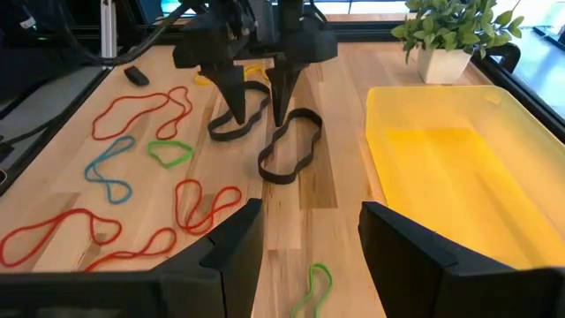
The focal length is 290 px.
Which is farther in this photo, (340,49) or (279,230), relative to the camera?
(340,49)

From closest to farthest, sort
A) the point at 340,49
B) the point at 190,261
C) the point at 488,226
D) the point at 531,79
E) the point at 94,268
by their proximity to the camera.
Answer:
the point at 190,261 → the point at 94,268 → the point at 488,226 → the point at 340,49 → the point at 531,79

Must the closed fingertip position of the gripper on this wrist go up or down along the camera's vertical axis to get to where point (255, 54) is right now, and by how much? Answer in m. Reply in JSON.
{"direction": "up", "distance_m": 0.118}

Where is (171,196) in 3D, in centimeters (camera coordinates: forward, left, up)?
(33.7, 13.9, -4.4)

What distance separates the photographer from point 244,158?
15.06 inches

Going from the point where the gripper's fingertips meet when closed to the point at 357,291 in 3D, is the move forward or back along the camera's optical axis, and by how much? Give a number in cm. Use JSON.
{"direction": "forward", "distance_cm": 14.8}

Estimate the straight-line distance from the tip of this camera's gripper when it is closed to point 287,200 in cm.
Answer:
22.5

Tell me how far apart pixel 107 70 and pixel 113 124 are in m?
0.197

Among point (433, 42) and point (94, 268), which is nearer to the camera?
point (94, 268)

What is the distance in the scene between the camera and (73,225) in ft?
1.013

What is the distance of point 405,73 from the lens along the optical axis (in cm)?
54.0

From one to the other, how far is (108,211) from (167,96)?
23.8 centimetres

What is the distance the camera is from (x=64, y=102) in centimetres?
47.8

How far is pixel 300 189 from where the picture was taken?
0.344m

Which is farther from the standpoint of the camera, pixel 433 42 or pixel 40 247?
pixel 433 42

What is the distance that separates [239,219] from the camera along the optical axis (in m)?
0.085

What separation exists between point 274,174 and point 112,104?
0.322m

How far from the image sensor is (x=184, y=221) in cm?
31.3

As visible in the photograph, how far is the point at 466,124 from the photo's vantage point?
41.5cm

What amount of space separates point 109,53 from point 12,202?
14.32 inches

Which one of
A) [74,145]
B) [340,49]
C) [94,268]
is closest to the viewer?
[94,268]

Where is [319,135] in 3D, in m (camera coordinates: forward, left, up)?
(0.410, -0.042, 0.034)

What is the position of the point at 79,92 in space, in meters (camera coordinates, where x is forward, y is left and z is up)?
(0.495, 0.369, 0.118)

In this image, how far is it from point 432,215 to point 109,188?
37.9 centimetres

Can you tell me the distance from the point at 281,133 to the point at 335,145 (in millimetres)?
79

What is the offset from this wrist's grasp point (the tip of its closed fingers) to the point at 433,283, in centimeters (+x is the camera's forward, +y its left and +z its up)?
(-4.9, -2.0, -0.8)

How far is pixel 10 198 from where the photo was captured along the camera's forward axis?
13.25 inches
